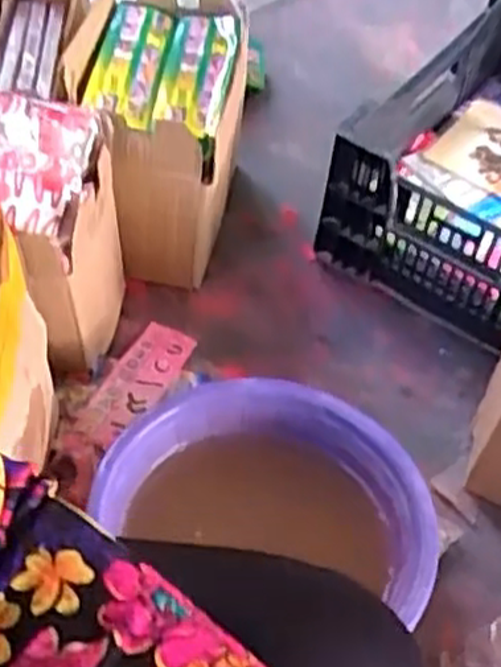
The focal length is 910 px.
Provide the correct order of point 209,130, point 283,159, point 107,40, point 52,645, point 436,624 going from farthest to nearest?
point 283,159 > point 107,40 > point 209,130 > point 436,624 > point 52,645

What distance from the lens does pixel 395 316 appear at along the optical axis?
41.43 inches

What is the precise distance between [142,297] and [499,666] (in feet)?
1.834

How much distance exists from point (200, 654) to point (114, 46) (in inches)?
34.29

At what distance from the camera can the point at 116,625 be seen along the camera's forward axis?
0.904 feet

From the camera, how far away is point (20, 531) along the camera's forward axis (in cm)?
29.6

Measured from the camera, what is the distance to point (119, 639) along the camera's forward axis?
27.0 centimetres

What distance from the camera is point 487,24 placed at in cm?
113.1

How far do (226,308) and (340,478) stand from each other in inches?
11.43

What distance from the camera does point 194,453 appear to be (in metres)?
0.864

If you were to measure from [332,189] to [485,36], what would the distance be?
29.6 cm

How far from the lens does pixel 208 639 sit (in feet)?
0.926

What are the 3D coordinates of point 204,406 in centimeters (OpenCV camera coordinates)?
(-4.4, 6.9, 85.6)

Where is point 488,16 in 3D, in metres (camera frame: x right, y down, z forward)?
(0.275, -0.367, 1.128)

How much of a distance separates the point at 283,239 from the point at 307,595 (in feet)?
2.543

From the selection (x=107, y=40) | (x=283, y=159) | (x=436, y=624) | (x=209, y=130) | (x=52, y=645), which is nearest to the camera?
(x=52, y=645)

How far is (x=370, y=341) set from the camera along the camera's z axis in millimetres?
1053

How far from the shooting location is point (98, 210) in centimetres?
84.5

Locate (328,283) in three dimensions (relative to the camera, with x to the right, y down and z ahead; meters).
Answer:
(0.091, -0.058, 1.092)

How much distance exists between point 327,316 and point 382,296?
0.068 meters

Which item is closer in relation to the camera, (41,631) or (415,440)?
(41,631)

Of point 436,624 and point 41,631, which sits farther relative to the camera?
point 436,624
